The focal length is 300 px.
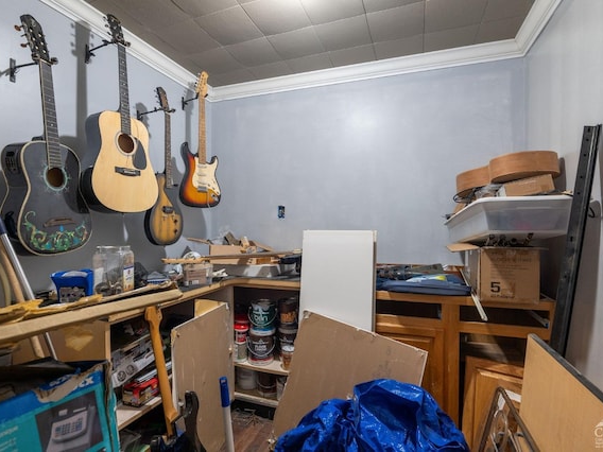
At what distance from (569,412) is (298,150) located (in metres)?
2.10

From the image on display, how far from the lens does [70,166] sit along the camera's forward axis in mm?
1387

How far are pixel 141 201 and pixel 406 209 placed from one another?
5.66 ft

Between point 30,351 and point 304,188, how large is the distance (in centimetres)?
186

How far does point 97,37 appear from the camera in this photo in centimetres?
169

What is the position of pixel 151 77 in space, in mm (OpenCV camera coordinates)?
(-1040, -1024, 2067)

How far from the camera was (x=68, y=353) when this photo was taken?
1191 millimetres

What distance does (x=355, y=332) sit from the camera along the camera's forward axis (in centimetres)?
157

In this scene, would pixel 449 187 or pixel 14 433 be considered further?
pixel 449 187

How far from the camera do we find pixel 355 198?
91.5 inches

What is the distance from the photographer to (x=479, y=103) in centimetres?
207

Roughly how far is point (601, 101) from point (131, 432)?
245 centimetres

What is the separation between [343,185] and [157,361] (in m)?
1.67

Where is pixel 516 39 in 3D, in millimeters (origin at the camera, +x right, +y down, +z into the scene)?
(1360, -1179, 1950)

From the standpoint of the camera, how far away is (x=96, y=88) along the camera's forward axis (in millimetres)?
1689

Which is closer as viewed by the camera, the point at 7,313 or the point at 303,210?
the point at 7,313

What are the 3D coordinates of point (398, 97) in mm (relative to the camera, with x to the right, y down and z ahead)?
(706, -939, 2222)

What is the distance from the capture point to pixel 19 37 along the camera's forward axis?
4.39 ft

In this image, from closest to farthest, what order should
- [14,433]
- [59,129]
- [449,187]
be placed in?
1. [14,433]
2. [59,129]
3. [449,187]

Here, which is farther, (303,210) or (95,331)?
(303,210)

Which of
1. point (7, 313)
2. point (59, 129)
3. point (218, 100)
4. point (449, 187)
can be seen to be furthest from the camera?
point (218, 100)

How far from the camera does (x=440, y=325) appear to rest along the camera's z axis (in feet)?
5.05

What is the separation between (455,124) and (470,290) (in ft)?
3.95
